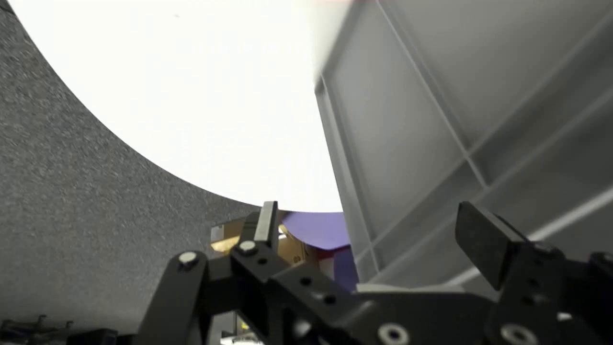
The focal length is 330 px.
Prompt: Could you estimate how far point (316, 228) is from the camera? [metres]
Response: About 1.51 m.

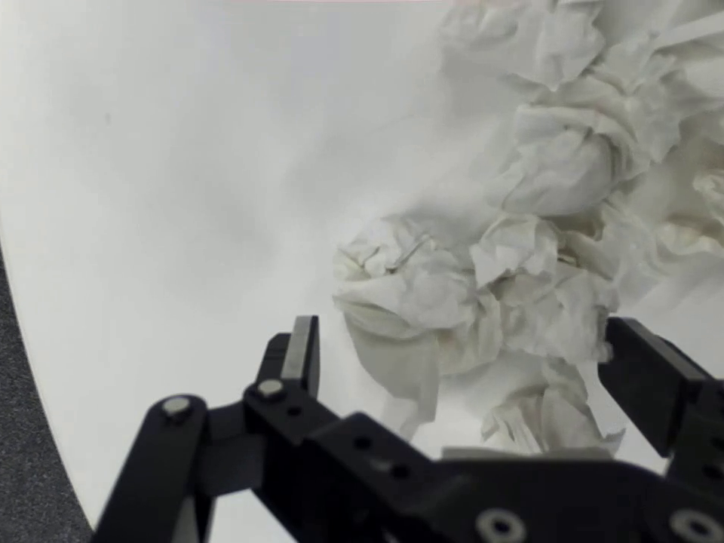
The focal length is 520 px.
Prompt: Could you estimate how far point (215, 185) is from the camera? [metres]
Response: About 0.16 m.

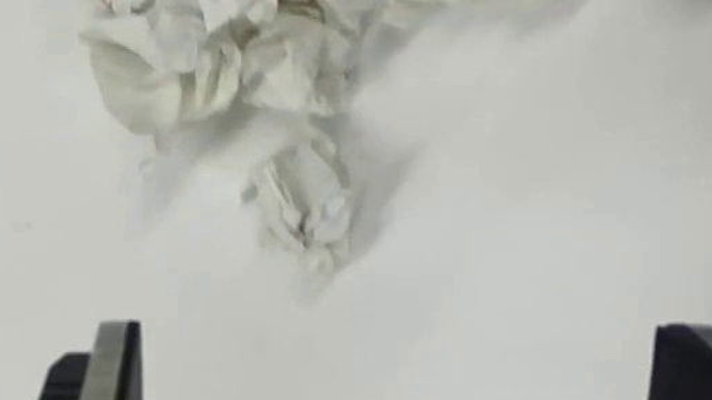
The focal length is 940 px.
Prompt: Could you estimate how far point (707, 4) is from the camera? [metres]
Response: About 0.33 m.

